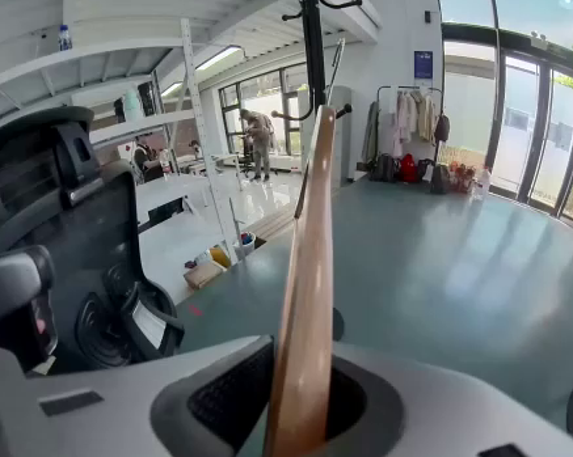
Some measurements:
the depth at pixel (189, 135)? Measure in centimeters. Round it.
Approximately 526 centimeters.
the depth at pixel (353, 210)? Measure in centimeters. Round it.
Approximately 236 centimeters.
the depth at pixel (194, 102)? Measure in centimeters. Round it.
Approximately 100 centimeters.
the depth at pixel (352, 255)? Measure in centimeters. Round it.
Approximately 162 centimeters.
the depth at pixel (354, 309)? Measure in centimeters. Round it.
Approximately 116 centimeters.
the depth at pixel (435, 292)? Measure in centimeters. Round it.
Approximately 116 centimeters.
